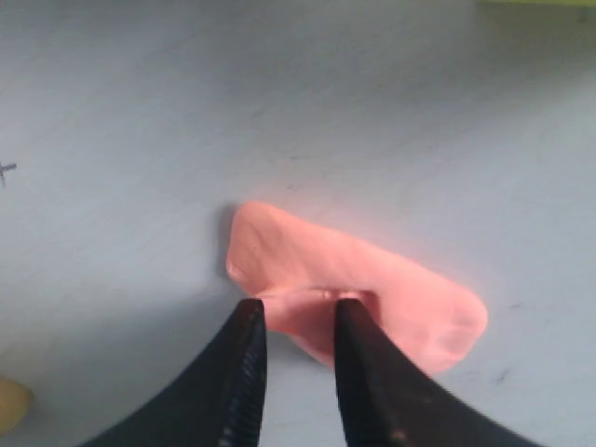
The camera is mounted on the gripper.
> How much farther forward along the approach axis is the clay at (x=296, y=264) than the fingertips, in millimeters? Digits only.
6
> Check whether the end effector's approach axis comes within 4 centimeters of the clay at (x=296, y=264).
Yes
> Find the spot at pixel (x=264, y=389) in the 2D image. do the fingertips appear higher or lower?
Higher
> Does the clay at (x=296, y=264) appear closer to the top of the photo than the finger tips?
Yes
